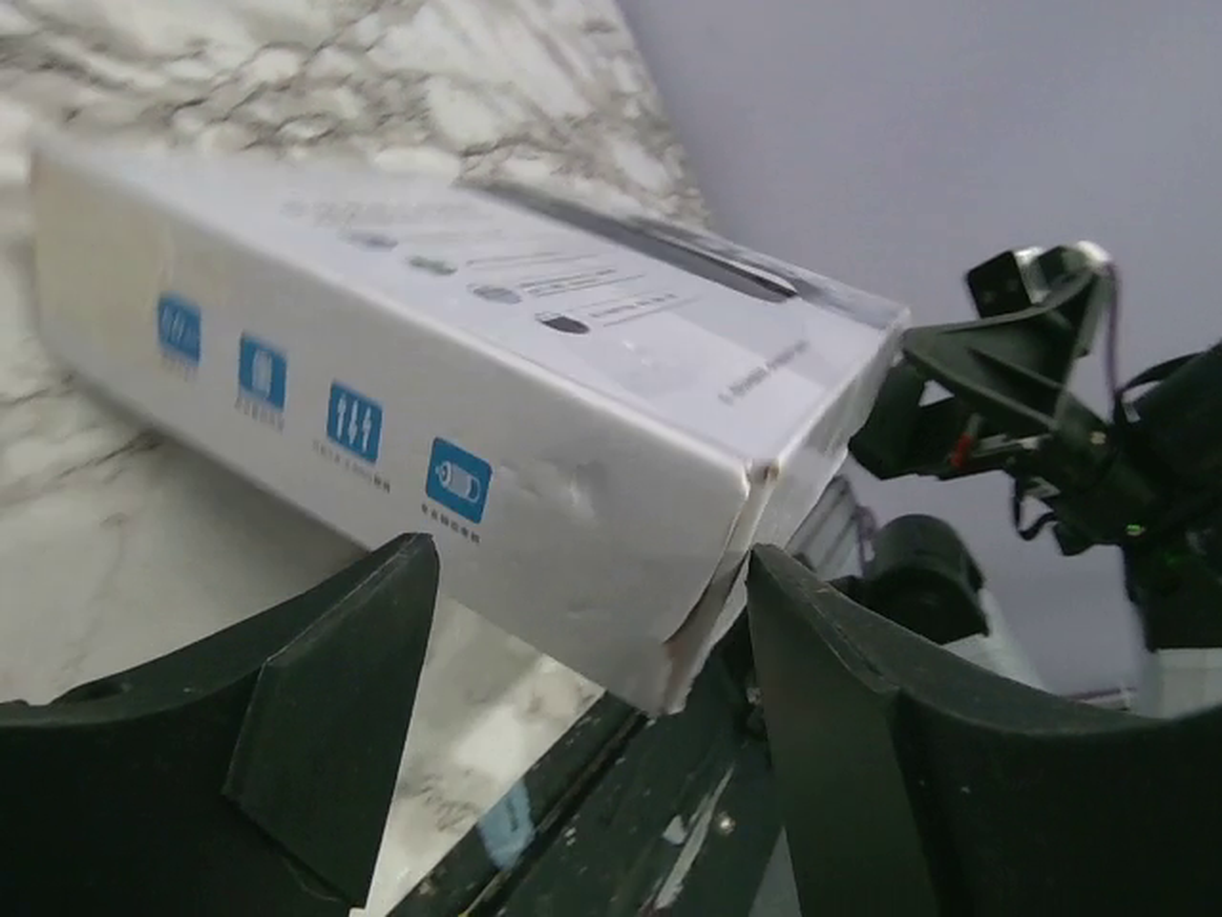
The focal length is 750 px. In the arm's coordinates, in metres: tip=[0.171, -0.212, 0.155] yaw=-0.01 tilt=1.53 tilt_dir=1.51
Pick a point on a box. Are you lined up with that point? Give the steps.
Box: at (545, 383)
Going straight down, the gripper lands at: (584, 561)
Gap right in the image: about -0.023 m
Gap up in the image: about 0.026 m
Image right, in the arm's axes = (cos(yaw), sin(yaw)) = (cos(-0.01), sin(-0.01)) = (1.000, -0.010)
Image up, in the arm's axes = (-sin(yaw), cos(yaw)) = (0.010, 1.000)
Move = gap right * image right + gap up * image up = -0.023 * (1.000, -0.010) + 0.026 * (0.010, 1.000) = (-0.023, 0.026) m
Target = tip + move = (0.171, -0.212) + (-0.023, 0.026) = (0.148, -0.186) m
Length of the move = sqrt((-0.023)^2 + 0.026^2) = 0.035 m
Lined up (within 0.02 m)? 0.035 >= 0.02, so no
